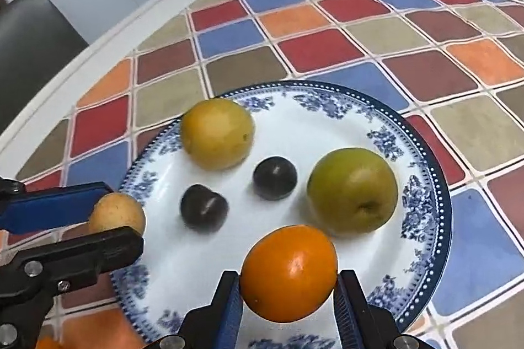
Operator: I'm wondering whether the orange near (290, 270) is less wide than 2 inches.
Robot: Yes
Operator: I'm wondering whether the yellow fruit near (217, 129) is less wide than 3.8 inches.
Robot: Yes
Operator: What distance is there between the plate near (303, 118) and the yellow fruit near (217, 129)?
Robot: The distance from the plate near (303, 118) to the yellow fruit near (217, 129) is 2.8 inches.
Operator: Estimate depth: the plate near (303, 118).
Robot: The distance from the camera to the plate near (303, 118) is 9.8 inches.
